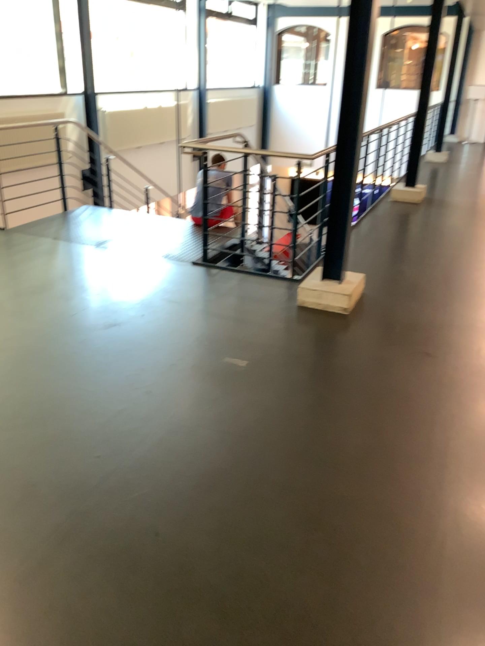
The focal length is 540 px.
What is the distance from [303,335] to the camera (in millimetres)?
3488

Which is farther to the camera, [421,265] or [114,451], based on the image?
[421,265]

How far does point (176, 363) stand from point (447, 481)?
156 centimetres

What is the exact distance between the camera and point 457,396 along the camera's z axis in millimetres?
2854

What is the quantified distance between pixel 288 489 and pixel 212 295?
211cm

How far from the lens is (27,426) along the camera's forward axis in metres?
2.51

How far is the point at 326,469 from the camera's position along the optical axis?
230cm

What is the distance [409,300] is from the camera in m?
4.08

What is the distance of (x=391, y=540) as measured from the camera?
6.41ft

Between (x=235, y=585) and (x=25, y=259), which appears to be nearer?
(x=235, y=585)

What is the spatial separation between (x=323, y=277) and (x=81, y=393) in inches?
79.0

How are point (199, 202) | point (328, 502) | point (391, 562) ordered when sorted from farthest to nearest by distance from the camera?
point (199, 202) → point (328, 502) → point (391, 562)

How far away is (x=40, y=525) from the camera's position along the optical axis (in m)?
1.97

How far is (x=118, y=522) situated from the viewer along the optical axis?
1.99 m

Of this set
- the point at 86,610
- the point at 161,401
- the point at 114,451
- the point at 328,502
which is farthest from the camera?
the point at 161,401

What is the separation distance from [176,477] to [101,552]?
1.49ft

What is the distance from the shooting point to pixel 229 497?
2.13 metres

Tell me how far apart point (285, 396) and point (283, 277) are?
1.75 meters

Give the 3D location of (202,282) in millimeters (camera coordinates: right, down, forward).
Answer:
(-313, -265, 4285)

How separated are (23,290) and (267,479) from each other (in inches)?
106

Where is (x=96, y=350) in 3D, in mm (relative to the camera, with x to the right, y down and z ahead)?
(-867, 208, 3209)

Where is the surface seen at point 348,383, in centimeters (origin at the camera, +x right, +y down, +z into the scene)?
(59, 37, 295)

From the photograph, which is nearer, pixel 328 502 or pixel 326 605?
pixel 326 605
